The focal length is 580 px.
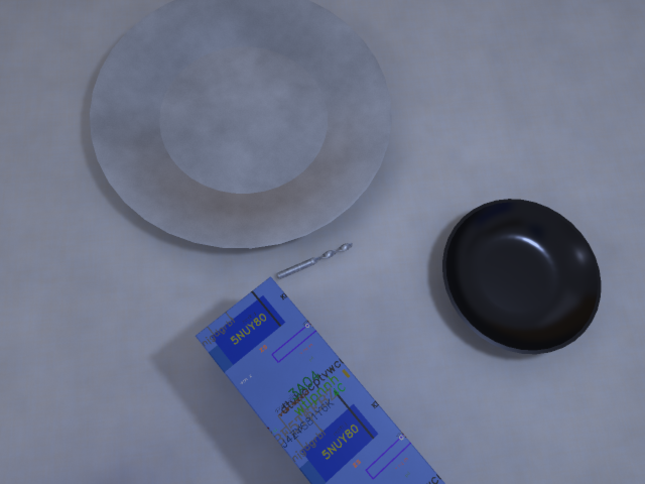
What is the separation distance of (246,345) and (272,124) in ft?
0.727

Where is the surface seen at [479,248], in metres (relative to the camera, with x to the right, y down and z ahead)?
(0.134, 0.006, 0.493)

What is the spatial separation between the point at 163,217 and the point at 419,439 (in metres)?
0.268

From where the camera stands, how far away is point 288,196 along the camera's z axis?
494mm

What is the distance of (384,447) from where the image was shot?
1.210 ft

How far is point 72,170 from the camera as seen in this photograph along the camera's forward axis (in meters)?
0.497

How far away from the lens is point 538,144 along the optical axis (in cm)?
53.6

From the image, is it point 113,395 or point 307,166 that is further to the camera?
point 307,166

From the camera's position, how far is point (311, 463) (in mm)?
363

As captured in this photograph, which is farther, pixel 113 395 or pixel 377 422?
pixel 113 395

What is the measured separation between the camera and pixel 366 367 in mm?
459

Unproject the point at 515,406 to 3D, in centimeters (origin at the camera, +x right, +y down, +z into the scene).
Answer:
(15.2, 13.0, 45.7)

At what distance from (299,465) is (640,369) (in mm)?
297

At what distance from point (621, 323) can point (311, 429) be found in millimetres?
286

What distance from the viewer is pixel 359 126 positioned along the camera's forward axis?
515 mm

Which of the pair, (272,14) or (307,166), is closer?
(307,166)

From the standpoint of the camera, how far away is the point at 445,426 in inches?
17.67
